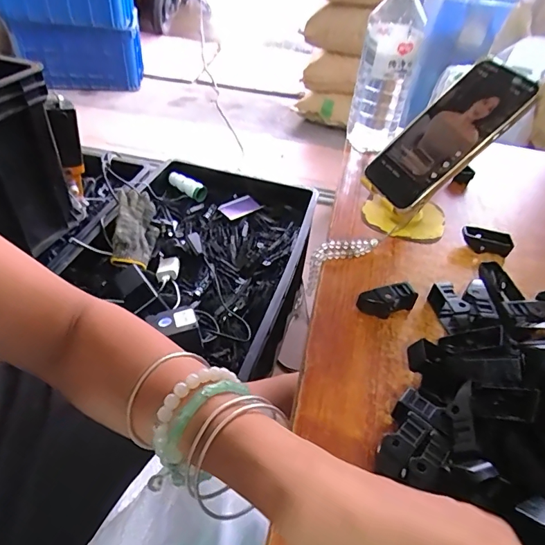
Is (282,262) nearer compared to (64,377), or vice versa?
(64,377)

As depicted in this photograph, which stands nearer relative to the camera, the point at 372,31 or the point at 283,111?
the point at 372,31

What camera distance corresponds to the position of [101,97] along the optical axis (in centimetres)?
212.3

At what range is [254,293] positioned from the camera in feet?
2.762

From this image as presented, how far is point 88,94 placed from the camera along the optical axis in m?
2.125

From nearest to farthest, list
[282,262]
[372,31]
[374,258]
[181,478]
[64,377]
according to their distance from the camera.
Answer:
1. [181,478]
2. [64,377]
3. [374,258]
4. [372,31]
5. [282,262]

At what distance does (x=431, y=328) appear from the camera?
37.3 centimetres

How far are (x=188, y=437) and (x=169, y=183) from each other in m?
0.955

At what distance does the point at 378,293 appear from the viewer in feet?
1.199

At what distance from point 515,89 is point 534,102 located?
0.022m

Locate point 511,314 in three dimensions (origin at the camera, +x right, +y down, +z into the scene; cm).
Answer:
(20.5, 3.5, 36.7)

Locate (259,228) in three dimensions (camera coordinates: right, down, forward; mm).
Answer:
(-31, -105, 1001)

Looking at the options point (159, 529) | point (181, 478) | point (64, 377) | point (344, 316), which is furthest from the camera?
point (344, 316)

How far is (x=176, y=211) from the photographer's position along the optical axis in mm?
1022

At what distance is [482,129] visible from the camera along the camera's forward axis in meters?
0.401

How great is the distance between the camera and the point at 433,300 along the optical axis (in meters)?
0.390

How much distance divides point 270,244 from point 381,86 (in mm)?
486

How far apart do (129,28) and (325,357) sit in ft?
7.452

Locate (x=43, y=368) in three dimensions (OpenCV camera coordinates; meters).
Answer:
(-0.148, 0.062, 0.276)

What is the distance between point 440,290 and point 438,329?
0.115ft

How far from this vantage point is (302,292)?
1173 millimetres

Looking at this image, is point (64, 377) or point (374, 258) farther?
point (374, 258)

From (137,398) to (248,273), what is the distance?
2.174 ft
